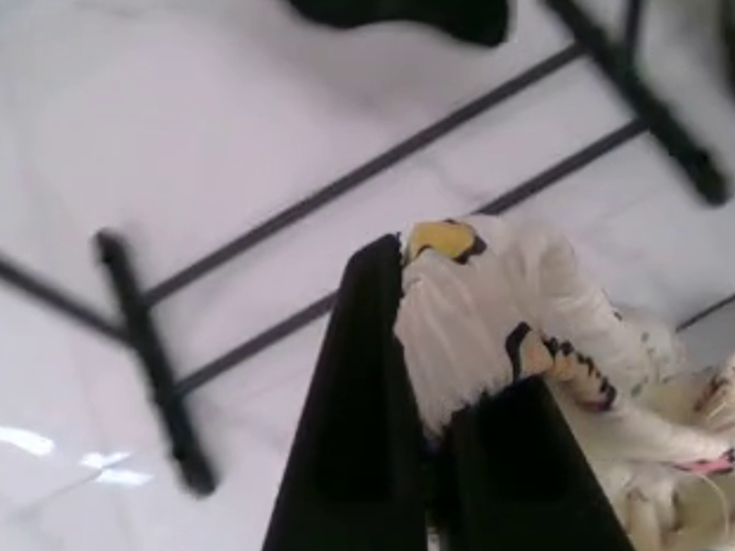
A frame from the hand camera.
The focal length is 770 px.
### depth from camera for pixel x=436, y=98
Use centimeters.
about 108.0 cm

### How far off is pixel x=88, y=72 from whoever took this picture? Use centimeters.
about 125.0 cm

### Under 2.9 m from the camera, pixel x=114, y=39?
yes

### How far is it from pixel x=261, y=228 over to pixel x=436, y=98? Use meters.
about 0.304 m

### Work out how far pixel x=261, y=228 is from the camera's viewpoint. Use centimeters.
about 105.8 cm

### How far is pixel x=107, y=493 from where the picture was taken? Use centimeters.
about 96.9 cm

